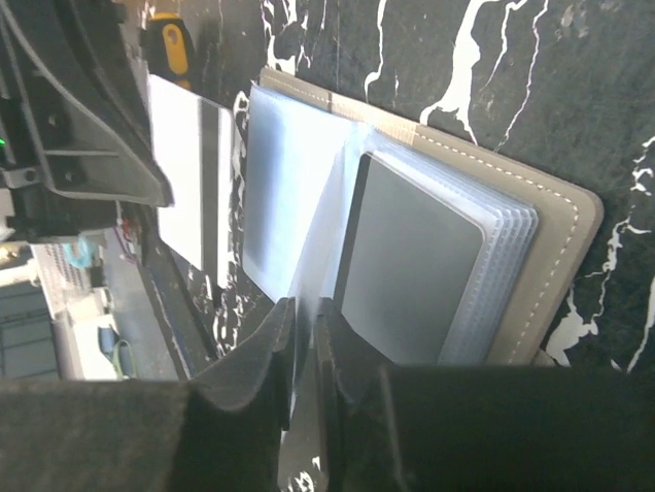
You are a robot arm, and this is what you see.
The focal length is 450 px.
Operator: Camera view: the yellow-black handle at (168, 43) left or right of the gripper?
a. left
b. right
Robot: a. left
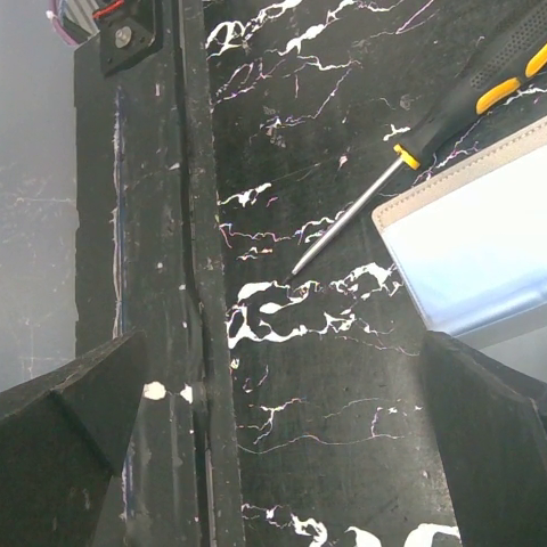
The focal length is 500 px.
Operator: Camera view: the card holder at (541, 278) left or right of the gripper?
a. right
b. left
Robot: a. right
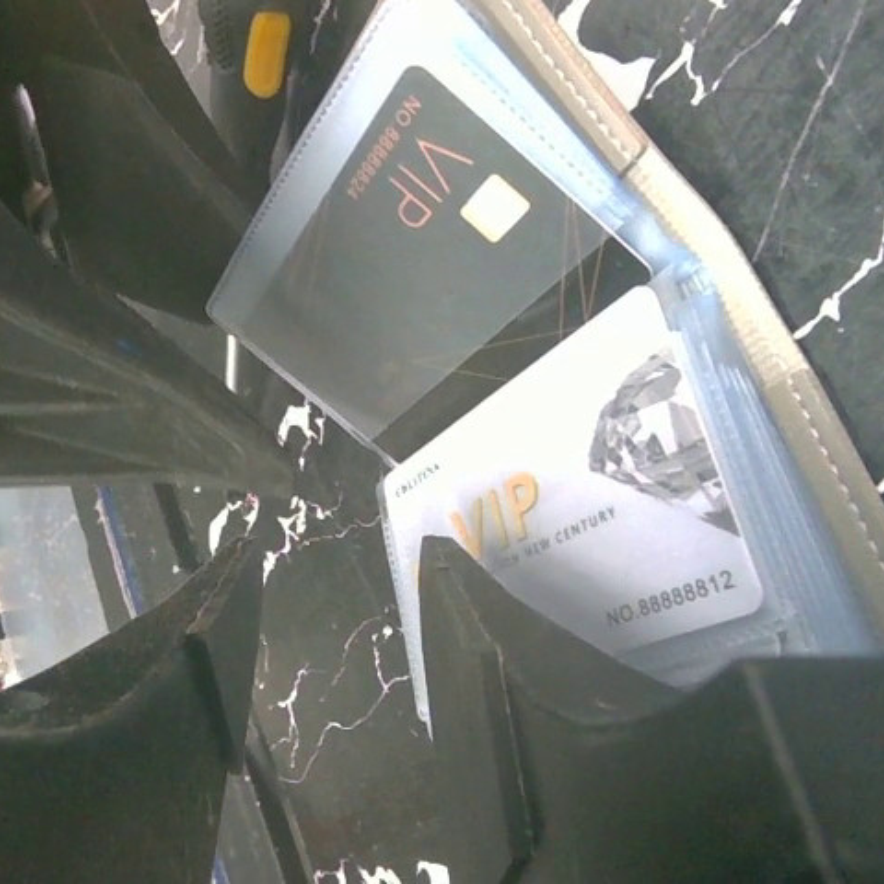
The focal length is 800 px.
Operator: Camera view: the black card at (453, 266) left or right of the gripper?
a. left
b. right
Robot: b. right
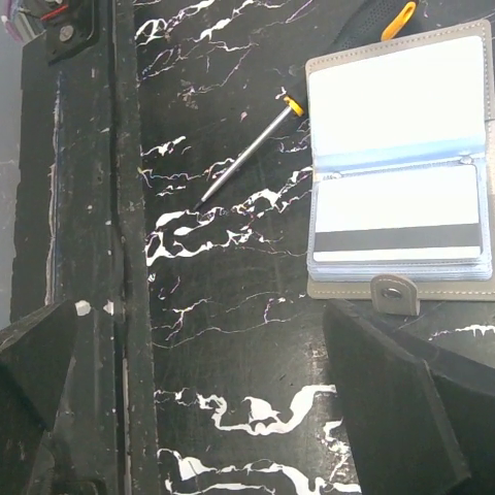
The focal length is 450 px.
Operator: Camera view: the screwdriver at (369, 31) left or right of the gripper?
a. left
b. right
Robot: b. right
